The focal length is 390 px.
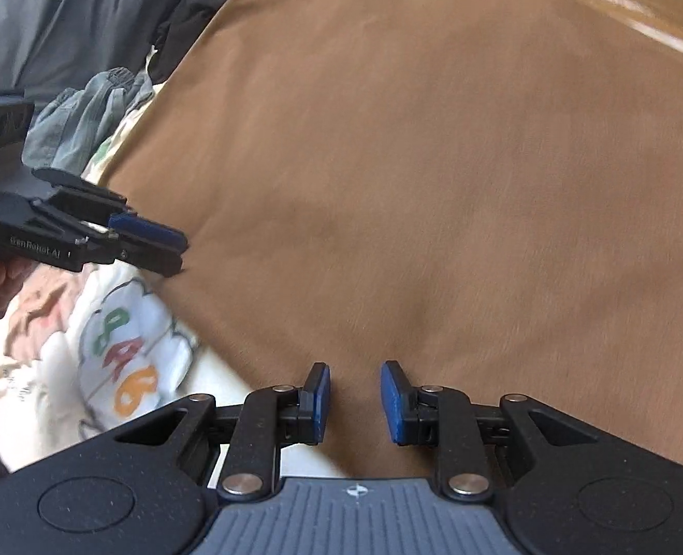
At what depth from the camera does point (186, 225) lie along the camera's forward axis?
1.014 feet

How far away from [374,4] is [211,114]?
0.212m

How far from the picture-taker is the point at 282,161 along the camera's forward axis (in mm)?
287

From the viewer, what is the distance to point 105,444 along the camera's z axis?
0.061m

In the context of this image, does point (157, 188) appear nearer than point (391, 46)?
No

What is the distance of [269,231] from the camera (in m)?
0.263

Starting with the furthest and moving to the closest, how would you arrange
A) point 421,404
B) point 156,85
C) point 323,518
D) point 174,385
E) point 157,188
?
point 156,85
point 157,188
point 174,385
point 421,404
point 323,518

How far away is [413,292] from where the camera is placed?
7.79 inches

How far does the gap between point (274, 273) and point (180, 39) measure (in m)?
0.430

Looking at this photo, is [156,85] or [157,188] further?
[156,85]

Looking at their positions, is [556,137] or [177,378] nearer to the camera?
[556,137]

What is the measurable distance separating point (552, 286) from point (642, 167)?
96mm

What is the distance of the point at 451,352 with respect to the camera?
17.5 cm

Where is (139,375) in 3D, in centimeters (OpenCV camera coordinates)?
(-15.7, 7.4, 26.2)

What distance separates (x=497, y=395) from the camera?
0.511ft

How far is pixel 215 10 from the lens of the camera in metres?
0.398

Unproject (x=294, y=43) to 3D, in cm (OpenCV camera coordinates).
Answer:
(-5.4, -25.3, 36.1)

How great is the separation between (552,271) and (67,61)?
0.797m

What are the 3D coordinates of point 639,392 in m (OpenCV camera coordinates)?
(0.130, 0.050, 0.126)

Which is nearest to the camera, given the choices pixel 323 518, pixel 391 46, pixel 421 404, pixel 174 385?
pixel 323 518

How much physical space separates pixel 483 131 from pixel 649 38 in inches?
7.24

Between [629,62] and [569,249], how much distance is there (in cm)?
17.0

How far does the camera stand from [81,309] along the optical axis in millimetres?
350
